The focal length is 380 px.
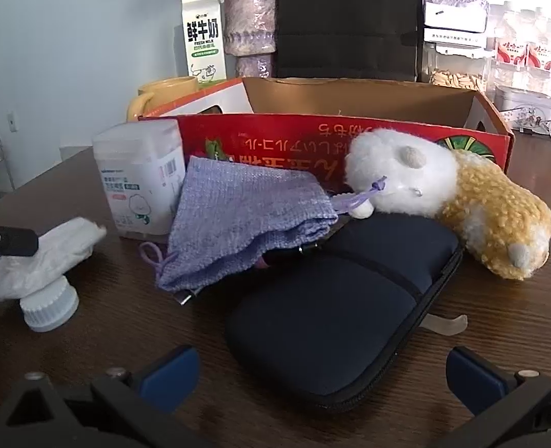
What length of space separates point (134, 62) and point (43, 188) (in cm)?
67.2

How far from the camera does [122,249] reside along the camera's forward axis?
275 mm

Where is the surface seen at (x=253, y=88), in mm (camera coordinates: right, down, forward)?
(-34, -195, 526)

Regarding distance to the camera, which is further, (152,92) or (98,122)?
(98,122)

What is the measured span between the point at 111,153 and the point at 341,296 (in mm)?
188

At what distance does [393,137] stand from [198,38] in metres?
0.582

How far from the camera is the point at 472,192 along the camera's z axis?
201 mm

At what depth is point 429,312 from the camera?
18.9cm

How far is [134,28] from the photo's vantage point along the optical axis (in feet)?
2.978

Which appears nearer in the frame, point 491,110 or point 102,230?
point 102,230

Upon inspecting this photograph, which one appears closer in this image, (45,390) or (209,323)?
(45,390)

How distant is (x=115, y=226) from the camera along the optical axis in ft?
1.016

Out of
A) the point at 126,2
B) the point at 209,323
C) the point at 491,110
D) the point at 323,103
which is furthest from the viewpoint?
the point at 126,2

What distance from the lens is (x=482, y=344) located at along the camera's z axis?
6.50 inches

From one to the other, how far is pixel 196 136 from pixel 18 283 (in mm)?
193

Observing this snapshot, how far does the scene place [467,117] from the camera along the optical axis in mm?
433

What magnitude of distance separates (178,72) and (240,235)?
87.3 centimetres

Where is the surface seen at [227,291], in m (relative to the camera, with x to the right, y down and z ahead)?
(-0.029, 0.039, 0.221)

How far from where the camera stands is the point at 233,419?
14.6 centimetres

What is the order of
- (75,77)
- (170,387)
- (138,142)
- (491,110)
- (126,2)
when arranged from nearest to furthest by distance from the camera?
(170,387), (138,142), (491,110), (126,2), (75,77)

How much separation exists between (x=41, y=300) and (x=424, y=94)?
46.2cm

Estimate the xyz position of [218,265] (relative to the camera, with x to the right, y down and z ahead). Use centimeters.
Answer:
(-2.7, 1.9, 17.5)

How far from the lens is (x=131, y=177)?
0.252 metres
